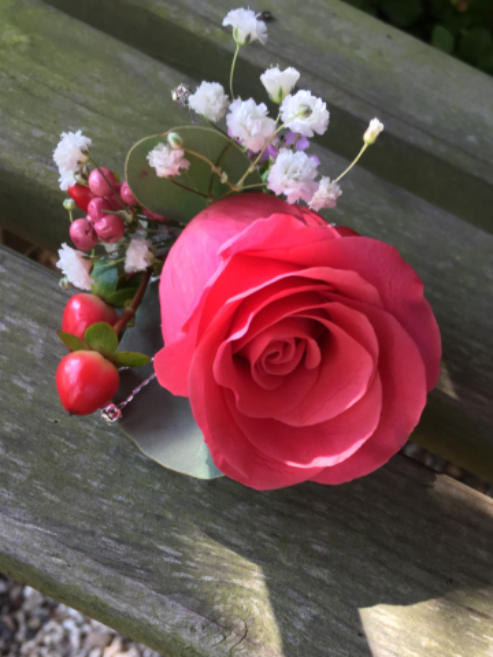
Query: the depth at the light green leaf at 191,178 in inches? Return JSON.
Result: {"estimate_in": 7}
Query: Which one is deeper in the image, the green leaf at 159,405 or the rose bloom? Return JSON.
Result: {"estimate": "green leaf"}
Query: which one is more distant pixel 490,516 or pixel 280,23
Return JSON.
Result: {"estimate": "pixel 280,23"}
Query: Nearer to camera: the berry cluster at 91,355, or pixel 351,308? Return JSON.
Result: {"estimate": "pixel 351,308"}
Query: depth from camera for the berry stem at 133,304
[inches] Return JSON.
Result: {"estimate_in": 7}
